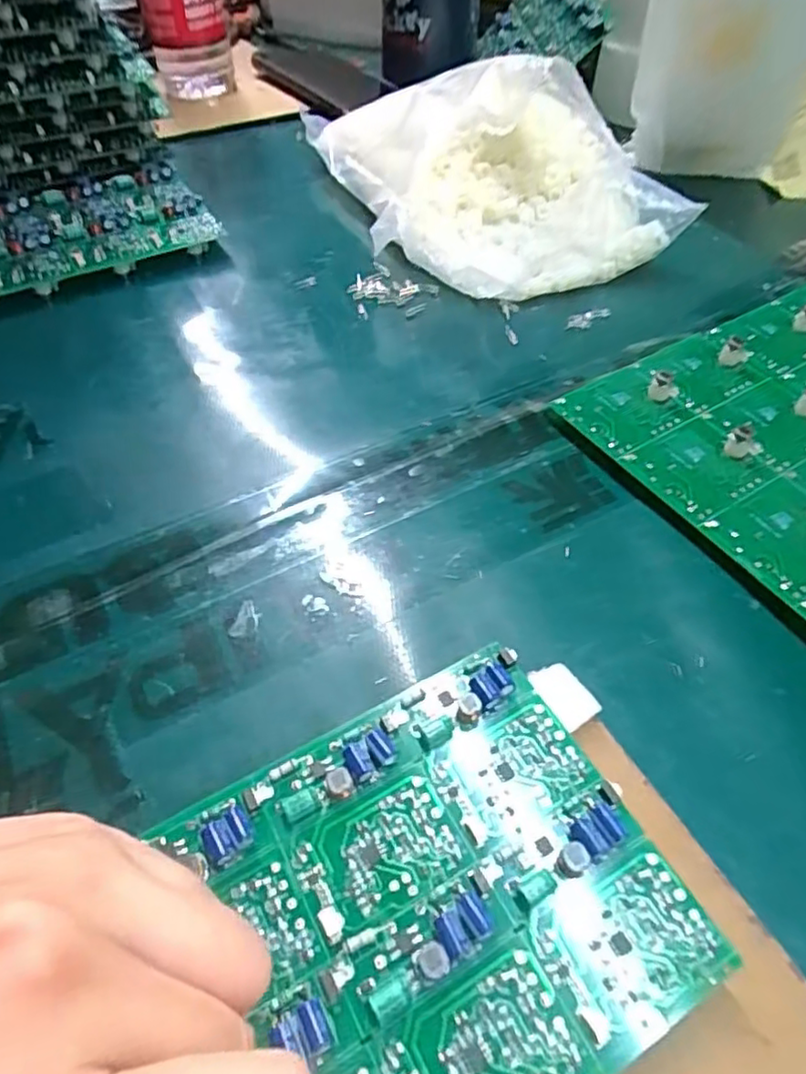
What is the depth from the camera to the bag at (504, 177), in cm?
39.9
